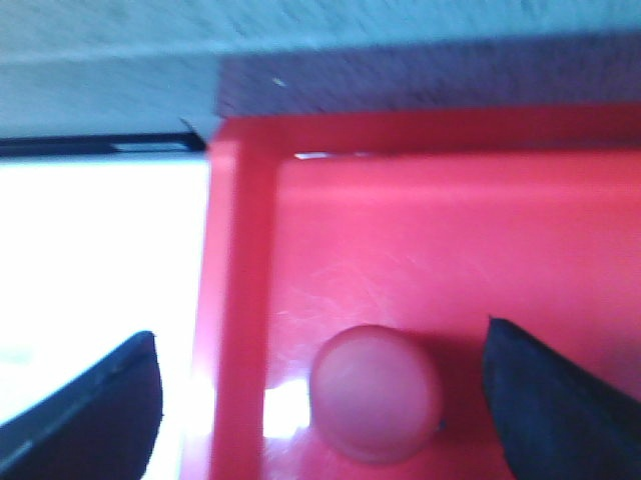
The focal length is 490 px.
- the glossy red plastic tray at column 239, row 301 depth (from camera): 8.3 inches
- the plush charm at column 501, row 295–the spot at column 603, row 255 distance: No plush charm in this image
